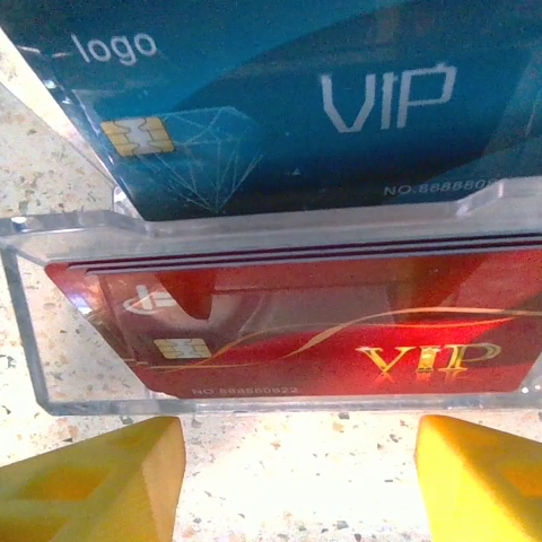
For the tool tip to get to the credit cards at (359, 333), move it 12 mm to the right, 23 mm up and 5 mm forward.
